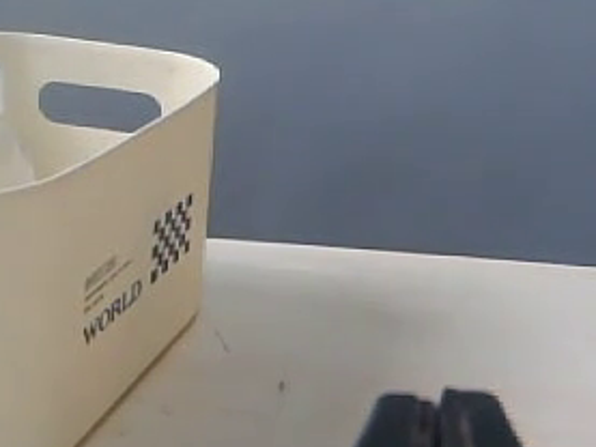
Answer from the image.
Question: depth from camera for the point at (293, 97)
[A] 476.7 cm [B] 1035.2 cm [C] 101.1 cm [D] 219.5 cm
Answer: [C] 101.1 cm

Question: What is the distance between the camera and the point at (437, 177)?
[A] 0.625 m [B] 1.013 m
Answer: [B] 1.013 m

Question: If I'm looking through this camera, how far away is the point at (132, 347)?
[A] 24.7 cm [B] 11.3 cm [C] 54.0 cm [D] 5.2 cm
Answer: [C] 54.0 cm

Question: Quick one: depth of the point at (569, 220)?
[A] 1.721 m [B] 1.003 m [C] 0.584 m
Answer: [B] 1.003 m

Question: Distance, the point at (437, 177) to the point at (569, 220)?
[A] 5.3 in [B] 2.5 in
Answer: [A] 5.3 in

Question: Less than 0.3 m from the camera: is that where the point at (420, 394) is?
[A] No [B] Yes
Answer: [A] No

